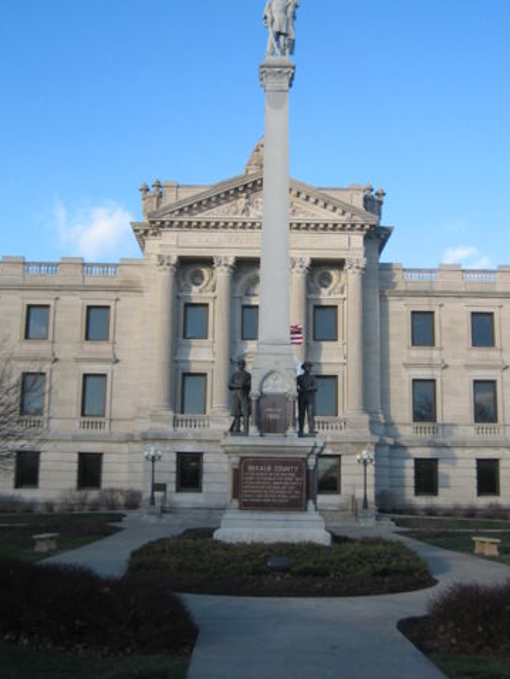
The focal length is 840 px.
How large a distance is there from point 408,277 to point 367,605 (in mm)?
39922

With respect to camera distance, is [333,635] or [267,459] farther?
[267,459]

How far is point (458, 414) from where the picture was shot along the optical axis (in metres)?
51.0

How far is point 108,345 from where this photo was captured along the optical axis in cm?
5099

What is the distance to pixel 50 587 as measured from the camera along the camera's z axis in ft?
36.4

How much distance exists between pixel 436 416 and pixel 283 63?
32.2 m

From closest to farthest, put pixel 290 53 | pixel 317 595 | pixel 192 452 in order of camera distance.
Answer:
1. pixel 317 595
2. pixel 290 53
3. pixel 192 452

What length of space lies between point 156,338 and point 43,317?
7.88 metres

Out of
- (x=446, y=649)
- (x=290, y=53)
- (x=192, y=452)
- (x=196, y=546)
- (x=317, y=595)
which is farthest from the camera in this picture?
(x=192, y=452)

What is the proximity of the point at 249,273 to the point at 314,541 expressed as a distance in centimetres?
3275

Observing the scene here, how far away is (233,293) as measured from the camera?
166 ft

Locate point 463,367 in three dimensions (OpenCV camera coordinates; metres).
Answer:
(12.74, 1.68, 51.45)

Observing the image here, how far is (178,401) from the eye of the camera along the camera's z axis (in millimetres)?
49557

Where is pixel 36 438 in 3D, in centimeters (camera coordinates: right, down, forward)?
(-1279, 576, 4908)

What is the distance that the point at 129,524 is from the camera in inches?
1484

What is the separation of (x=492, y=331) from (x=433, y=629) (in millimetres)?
42676

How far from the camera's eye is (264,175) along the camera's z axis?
2221 cm

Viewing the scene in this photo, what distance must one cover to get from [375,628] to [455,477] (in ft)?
129

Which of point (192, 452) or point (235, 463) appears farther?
point (192, 452)

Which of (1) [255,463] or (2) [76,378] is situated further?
(2) [76,378]

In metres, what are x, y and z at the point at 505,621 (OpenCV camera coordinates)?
(3.23, 3.64, 11.04)

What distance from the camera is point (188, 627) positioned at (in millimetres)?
11382

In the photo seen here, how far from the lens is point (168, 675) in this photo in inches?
370
